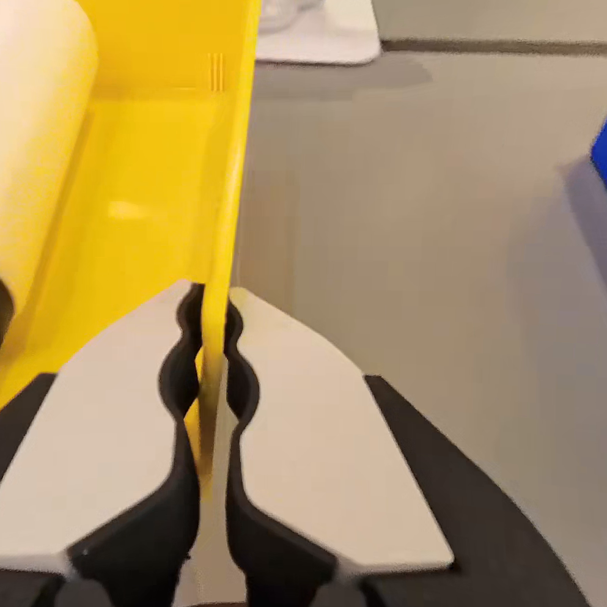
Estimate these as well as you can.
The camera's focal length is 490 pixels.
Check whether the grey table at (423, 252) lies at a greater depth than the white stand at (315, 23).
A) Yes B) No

B

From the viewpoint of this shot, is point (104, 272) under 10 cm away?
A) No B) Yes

A

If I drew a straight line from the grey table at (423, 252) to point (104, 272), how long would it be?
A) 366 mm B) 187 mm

B

